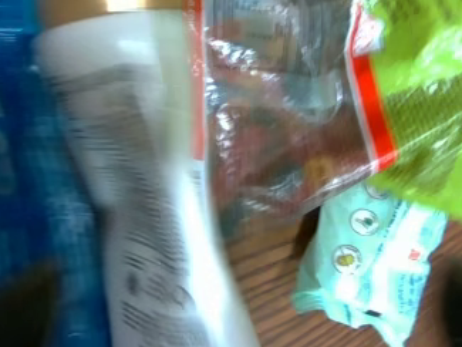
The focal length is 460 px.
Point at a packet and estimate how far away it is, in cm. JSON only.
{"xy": [366, 266], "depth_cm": 20.4}
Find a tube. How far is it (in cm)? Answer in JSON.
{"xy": [113, 47], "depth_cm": 13.8}
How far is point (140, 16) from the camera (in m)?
0.14
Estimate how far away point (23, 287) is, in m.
0.08
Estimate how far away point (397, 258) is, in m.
0.20
